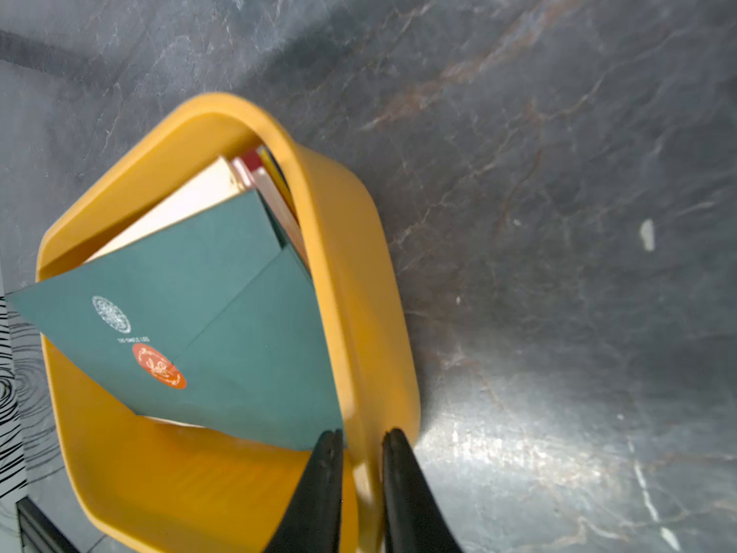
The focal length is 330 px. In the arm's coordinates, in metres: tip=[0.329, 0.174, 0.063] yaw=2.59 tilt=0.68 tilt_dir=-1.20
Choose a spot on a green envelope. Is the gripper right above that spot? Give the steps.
Green envelope: pixel (187, 318)
Going straight down, the gripper lands at: (406, 404)
Gap right in the picture ~ -0.095 m
Gap up in the picture ~ 0.023 m
Picture right, in the arm's axes = (cos(yaw), sin(yaw)) = (cos(2.59), sin(2.59)) = (-0.852, 0.524)
Picture up, in the arm's axes = (-sin(yaw), cos(yaw)) = (-0.524, -0.852)
Move = gap right * picture right + gap up * picture up = -0.095 * (-0.852, 0.524) + 0.023 * (-0.524, -0.852) = (0.069, -0.069) m
New position = tip + move = (0.329, 0.174) + (0.069, -0.069) = (0.398, 0.105) m
Distance to move = sqrt(0.069**2 + (-0.069)**2) = 0.098 m
Lined up (within 0.02 m)? 0.098 >= 0.02, so no
